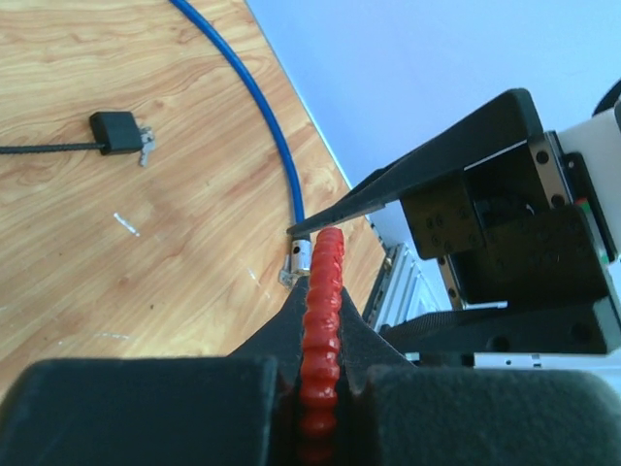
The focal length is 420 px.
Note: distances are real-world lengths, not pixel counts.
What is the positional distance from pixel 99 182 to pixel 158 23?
207 mm

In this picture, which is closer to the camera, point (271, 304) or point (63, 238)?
point (63, 238)

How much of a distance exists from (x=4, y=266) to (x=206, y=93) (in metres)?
0.280

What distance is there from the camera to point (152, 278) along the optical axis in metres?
0.354

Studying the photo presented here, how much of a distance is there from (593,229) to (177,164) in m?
0.353

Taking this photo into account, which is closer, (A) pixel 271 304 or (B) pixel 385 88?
(A) pixel 271 304

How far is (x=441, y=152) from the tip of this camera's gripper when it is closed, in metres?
0.086

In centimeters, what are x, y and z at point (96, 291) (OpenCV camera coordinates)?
(-15.8, 4.3, 31.3)

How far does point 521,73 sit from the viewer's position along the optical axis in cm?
59.5

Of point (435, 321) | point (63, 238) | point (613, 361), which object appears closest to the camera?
point (435, 321)

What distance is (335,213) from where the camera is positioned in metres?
0.201

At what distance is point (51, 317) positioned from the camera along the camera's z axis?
0.285 metres

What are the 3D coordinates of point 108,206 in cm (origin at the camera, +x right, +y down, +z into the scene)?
(-16.2, -2.1, 34.1)

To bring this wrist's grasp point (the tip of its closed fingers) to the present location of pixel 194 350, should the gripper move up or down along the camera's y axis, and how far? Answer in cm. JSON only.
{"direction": "down", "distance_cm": 8.2}

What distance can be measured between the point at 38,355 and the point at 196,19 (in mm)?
393

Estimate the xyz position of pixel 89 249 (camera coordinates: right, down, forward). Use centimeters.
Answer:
(-16.5, 1.2, 31.8)

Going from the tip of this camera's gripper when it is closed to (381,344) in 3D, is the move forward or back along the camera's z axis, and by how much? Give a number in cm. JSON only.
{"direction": "back", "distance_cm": 6.1}

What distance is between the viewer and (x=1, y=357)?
256 millimetres

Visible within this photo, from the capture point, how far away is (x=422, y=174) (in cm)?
19.0

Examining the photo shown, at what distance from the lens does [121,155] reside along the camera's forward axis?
1.194 ft

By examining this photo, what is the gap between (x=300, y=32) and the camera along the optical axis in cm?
67.7

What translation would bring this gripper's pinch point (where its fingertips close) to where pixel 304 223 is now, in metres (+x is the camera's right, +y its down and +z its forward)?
(-0.008, -0.025, 0.059)

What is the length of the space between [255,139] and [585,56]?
0.463m

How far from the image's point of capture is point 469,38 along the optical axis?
597 millimetres

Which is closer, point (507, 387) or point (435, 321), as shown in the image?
point (507, 387)

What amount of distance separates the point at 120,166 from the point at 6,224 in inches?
4.06

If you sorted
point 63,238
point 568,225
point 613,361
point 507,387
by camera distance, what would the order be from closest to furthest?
point 507,387 → point 568,225 → point 63,238 → point 613,361
